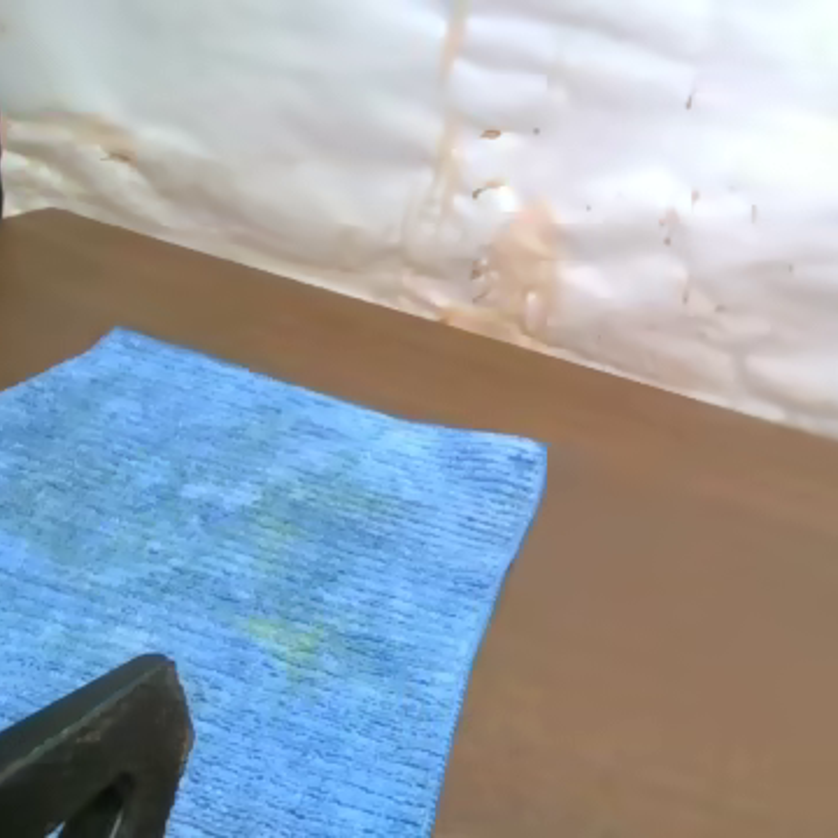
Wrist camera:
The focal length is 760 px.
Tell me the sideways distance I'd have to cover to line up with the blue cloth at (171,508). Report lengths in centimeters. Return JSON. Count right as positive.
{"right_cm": -18.8}

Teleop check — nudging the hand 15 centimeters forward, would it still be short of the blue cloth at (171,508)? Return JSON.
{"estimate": true}

